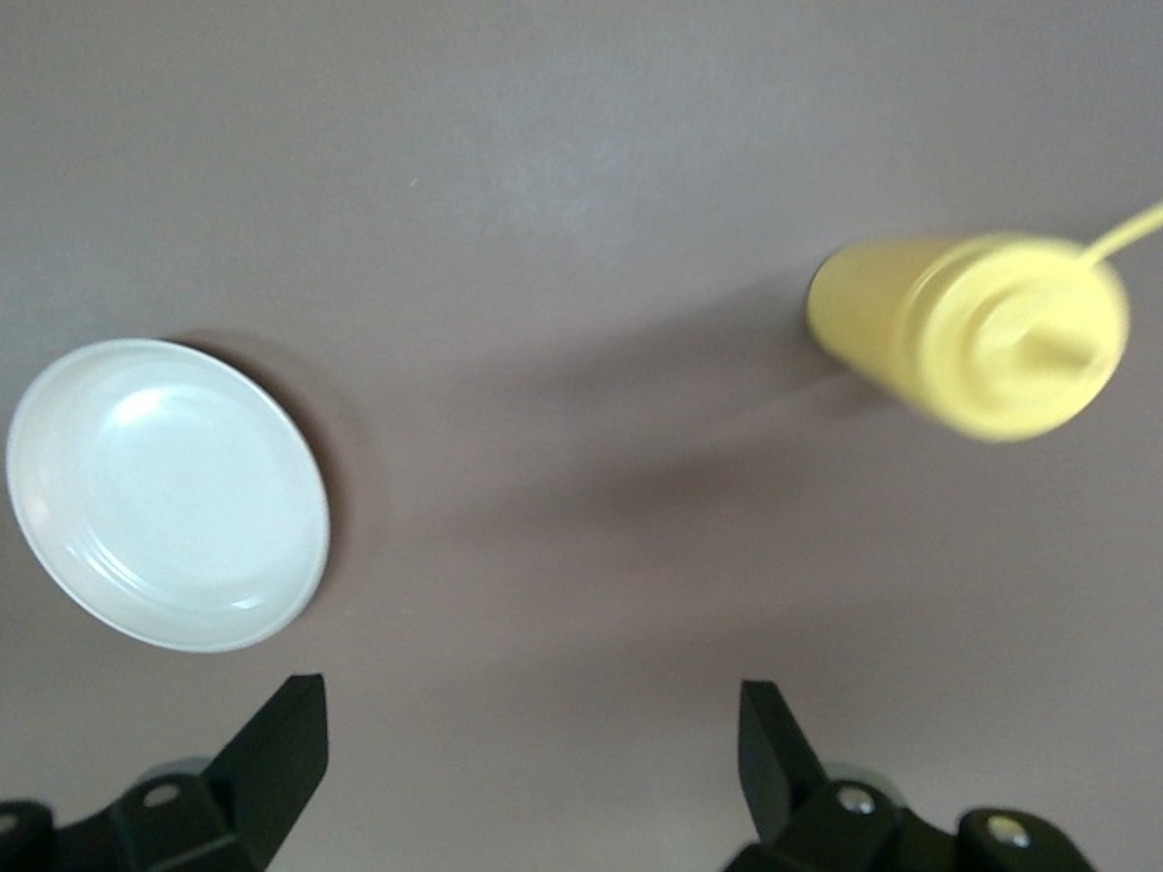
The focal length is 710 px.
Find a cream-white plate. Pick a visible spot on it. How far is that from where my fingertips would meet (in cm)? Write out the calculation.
Where the fingertips would meet: at (539, 694), depth ≈ 16.4 cm
Cream-white plate: at (168, 491), depth ≈ 43.8 cm
Forward = object depth − fingertip depth = 43.8 − 16.4 = 27.4 cm
Right of the fingertips ≈ -25.1 cm
Down from the fingertips ≈ -2.7 cm
Total distance = √(forward² + right² + down²) = √(27.4² + (-25.1)² + (-2.7)²) = 37.3 cm
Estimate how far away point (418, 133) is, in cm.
37.1
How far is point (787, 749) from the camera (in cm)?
11.8
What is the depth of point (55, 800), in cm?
52.5
